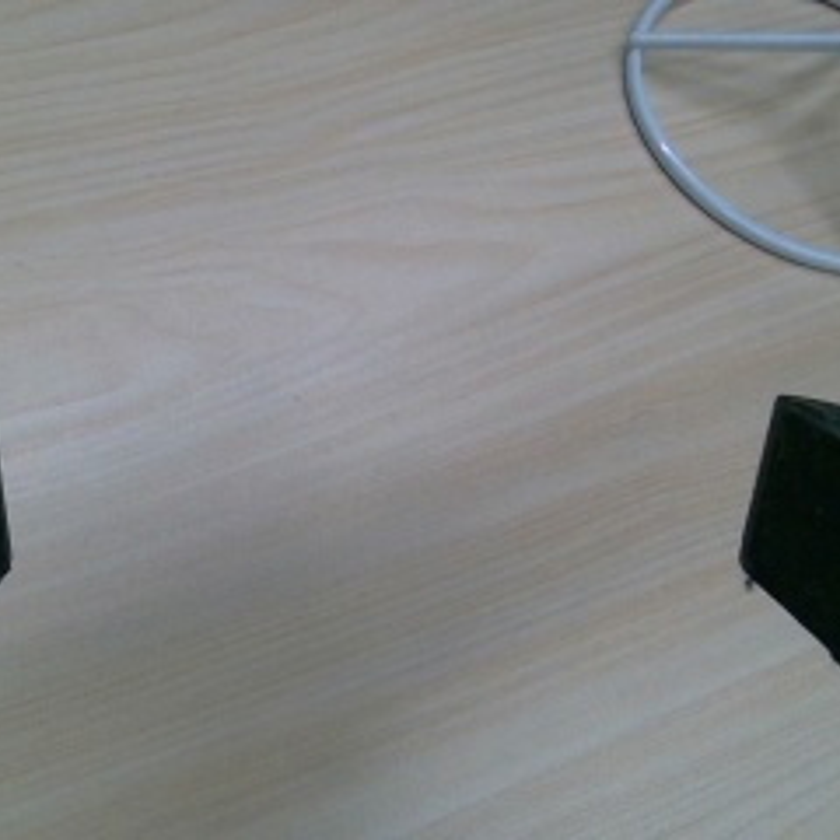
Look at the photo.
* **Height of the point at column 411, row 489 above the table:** 0.0 inches
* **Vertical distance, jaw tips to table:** 3.3 inches
